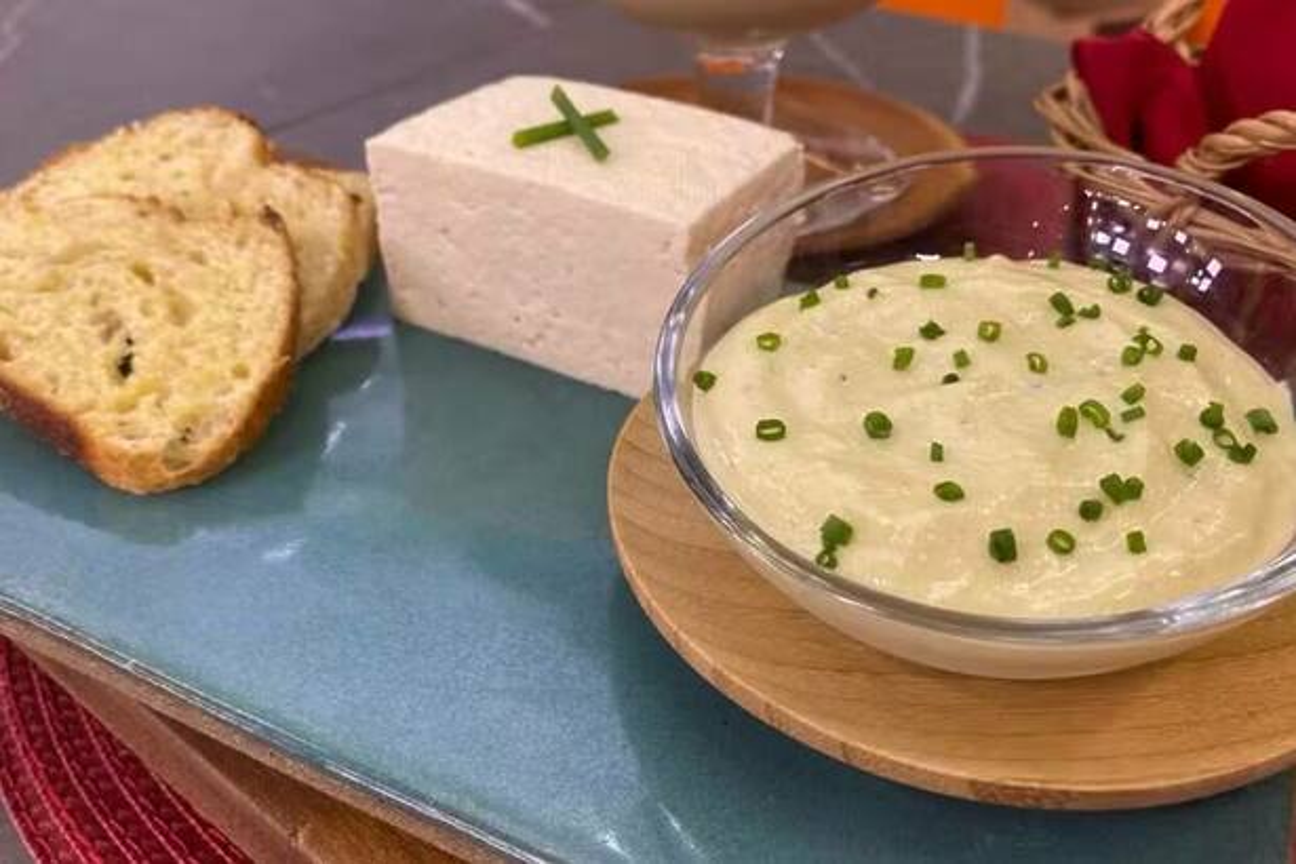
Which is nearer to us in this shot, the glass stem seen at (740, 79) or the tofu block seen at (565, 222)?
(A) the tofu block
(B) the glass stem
A
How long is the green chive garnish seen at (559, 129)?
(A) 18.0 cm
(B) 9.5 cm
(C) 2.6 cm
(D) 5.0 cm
C
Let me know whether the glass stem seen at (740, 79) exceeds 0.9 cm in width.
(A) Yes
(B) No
A
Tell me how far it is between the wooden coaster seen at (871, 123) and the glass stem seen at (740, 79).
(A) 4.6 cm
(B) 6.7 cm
A
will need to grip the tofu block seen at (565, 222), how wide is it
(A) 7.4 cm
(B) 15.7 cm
A
